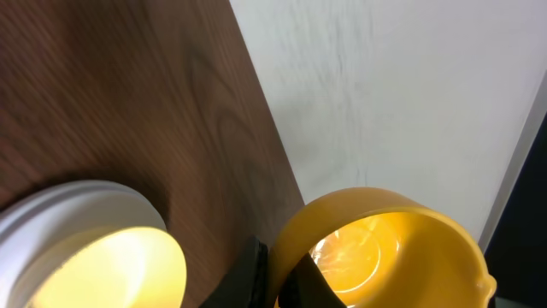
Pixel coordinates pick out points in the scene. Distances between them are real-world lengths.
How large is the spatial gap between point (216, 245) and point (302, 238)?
35.5 centimetres

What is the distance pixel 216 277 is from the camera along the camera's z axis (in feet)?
1.36

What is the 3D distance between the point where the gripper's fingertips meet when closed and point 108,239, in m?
0.14

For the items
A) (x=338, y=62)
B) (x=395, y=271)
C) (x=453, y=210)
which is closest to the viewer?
(x=395, y=271)

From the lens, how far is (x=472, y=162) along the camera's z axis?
39.2 centimetres

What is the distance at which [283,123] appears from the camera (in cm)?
50.0

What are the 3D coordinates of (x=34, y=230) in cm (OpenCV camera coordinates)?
(-16.1, 5.1, 18.3)

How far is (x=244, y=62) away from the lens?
1.349 ft

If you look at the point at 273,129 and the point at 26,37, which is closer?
the point at 26,37

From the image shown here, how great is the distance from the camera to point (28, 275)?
17.1cm

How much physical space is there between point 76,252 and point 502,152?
469 millimetres

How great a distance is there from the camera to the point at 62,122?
221mm

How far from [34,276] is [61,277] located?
35mm

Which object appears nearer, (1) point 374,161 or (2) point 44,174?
(2) point 44,174

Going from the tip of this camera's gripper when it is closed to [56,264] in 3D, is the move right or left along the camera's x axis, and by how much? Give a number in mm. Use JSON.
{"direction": "left", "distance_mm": 128}

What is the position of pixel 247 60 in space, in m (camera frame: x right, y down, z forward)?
(-0.042, -0.141, 0.417)

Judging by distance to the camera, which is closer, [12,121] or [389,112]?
[12,121]

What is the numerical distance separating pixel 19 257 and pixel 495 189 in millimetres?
548

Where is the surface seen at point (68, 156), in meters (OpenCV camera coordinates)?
(-0.171, 0.002, 0.228)

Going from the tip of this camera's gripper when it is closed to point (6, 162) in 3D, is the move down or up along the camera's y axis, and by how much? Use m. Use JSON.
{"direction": "up", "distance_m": 0.027}

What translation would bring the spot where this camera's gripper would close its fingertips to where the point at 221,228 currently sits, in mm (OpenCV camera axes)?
(-79, 77, 316)

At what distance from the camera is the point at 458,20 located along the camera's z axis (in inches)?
11.01

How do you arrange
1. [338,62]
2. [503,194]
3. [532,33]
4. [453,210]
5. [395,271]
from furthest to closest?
[453,210] > [503,194] > [338,62] > [532,33] > [395,271]

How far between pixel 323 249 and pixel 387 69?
0.990 ft

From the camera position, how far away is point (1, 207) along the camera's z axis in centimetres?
19.6

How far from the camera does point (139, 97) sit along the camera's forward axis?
0.28 m

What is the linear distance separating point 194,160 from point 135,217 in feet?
0.40
